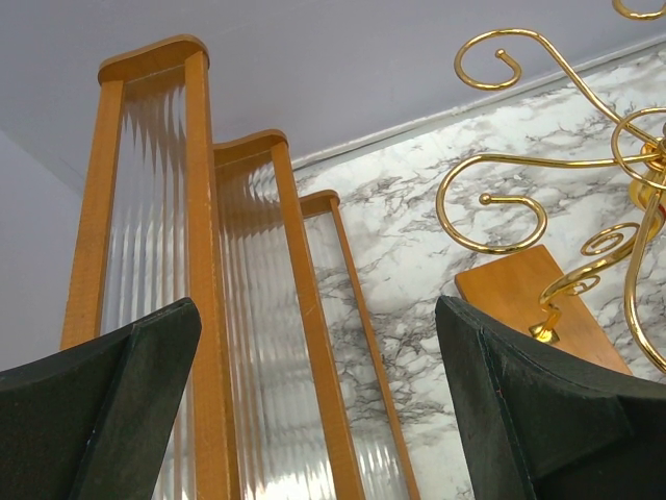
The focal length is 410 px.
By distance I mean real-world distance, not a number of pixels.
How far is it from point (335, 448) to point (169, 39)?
1.283 feet

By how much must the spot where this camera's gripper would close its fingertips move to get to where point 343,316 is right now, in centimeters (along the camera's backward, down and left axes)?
(-39.0, 6.1, -1.6)

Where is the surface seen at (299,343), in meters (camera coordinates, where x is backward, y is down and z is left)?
(-0.526, 0.113, 0.049)

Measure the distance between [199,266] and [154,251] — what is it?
0.190ft

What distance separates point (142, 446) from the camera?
105 mm

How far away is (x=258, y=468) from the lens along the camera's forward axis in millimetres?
458

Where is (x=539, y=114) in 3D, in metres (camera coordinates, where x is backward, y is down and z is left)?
(-0.652, -0.228, -0.326)

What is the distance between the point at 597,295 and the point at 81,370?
550 mm

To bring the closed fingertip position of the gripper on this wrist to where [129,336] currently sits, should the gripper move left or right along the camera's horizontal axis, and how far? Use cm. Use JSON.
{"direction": "left", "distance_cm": 4.5}

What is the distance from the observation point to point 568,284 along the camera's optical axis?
33.0 cm

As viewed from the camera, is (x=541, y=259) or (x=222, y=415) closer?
(x=222, y=415)

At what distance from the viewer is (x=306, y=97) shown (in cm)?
61.1

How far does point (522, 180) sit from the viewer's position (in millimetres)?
593

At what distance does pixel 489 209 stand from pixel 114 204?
1.548ft

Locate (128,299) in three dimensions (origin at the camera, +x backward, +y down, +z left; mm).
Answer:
(-279, 30, 143)

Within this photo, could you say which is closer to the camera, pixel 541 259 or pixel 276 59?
pixel 541 259

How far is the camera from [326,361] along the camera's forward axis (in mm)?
352

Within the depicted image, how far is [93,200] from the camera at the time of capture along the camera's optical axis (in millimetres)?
308

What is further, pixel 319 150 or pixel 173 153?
pixel 319 150

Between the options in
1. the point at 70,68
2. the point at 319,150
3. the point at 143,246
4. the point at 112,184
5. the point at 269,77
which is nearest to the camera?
the point at 143,246

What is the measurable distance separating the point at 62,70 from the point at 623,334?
0.730m

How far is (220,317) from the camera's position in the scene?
241 millimetres

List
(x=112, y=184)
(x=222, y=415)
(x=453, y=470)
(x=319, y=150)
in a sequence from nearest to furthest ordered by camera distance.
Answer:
(x=222, y=415) < (x=112, y=184) < (x=453, y=470) < (x=319, y=150)

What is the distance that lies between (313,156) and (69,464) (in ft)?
2.144

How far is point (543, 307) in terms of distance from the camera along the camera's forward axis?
0.372 meters

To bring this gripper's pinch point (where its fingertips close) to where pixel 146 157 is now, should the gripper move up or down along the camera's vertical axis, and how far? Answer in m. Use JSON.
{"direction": "up", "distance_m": 0.101}

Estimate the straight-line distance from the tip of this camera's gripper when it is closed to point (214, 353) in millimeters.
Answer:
104
